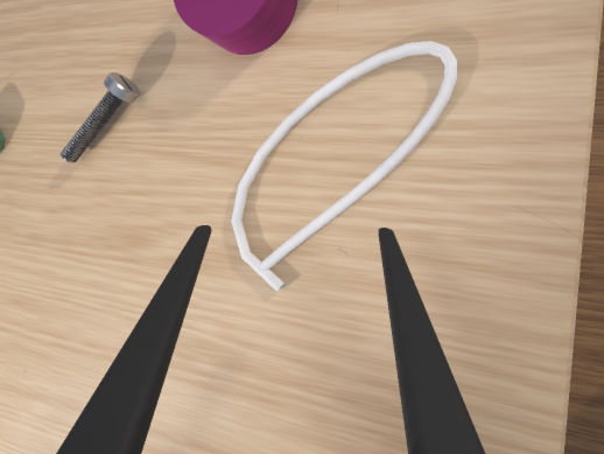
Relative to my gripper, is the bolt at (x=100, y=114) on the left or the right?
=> left
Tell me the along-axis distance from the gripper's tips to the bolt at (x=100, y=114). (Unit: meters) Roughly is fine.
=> 0.11 m
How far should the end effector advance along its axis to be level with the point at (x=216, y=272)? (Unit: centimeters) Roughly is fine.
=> 5 cm
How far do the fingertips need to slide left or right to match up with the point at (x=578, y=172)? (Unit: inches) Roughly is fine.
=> right by 5 in
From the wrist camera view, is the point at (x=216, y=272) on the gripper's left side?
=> yes
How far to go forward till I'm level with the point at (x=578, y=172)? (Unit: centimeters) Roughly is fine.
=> 3 cm
